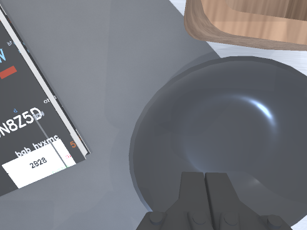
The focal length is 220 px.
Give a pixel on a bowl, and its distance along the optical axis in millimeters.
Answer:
[239,136], 182 millimeters

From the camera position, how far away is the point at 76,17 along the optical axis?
16.6 cm

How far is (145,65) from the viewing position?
0.568ft

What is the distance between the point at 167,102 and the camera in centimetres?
16.0

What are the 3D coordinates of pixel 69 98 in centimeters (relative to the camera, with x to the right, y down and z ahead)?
(-6.8, -1.3, 18.5)

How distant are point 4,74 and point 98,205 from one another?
0.138 meters

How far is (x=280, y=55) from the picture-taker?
16.6 centimetres

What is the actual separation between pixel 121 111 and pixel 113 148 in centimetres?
3.5

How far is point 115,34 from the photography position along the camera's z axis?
0.168 meters

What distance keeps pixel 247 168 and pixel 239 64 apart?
0.098m

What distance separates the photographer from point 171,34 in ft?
0.541

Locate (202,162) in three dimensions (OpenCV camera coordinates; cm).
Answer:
(4.3, 4.1, 19.1)

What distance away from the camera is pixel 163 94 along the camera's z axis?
5.77 inches

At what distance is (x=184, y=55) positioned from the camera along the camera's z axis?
0.554ft

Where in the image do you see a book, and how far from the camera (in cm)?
(9, 107), 17.8 cm
